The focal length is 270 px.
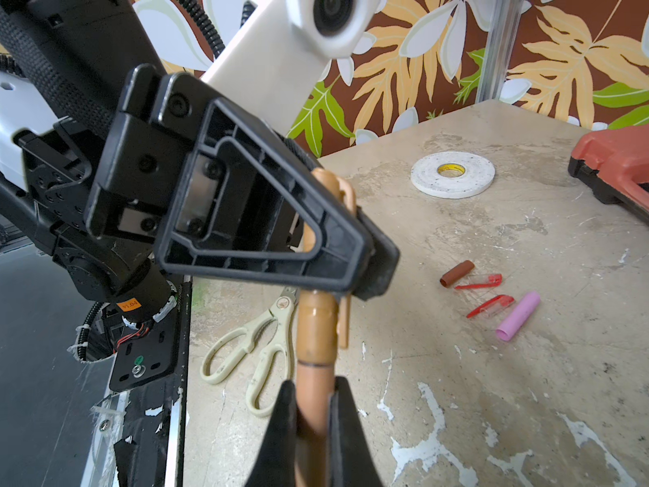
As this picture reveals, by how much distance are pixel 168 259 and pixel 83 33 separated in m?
0.118

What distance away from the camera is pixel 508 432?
0.225m

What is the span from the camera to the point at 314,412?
0.077 meters

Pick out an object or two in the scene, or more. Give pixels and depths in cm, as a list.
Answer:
- barrel (312, 380): 7.9 cm

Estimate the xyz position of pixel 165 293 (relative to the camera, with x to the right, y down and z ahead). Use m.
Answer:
(-0.207, 0.061, 0.341)

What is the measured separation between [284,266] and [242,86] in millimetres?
87

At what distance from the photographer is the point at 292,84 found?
134 mm

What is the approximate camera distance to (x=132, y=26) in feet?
0.458

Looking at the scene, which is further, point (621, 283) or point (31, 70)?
point (621, 283)

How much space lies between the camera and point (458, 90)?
0.678 m

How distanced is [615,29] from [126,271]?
77.7 centimetres

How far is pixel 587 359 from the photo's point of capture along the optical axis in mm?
254

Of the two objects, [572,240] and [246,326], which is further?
[572,240]

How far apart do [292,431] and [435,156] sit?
0.514m

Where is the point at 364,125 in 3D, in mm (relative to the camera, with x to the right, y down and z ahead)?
(91, -257, 646)

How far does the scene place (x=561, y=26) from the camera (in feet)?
1.744

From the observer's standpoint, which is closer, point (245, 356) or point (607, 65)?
point (245, 356)

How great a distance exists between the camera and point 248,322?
1.079 feet
